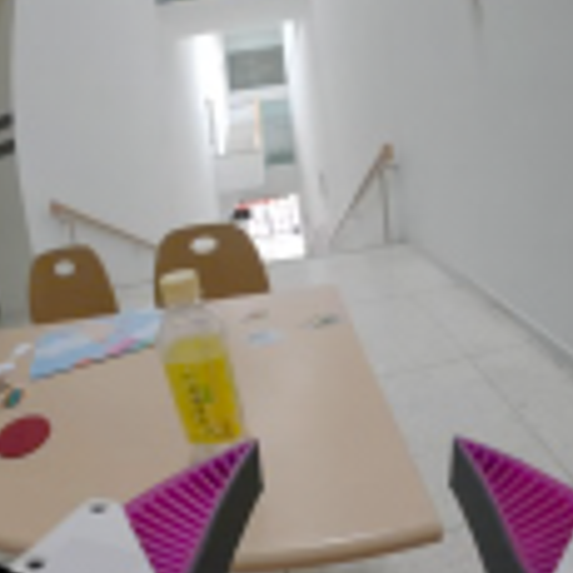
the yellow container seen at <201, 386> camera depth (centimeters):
34
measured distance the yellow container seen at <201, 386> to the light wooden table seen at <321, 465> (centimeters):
12
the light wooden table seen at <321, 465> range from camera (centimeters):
35
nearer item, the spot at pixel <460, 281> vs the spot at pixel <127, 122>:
spot at pixel <460, 281>
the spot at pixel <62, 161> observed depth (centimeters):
412
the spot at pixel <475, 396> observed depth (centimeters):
155
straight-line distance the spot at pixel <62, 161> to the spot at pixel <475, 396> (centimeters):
445
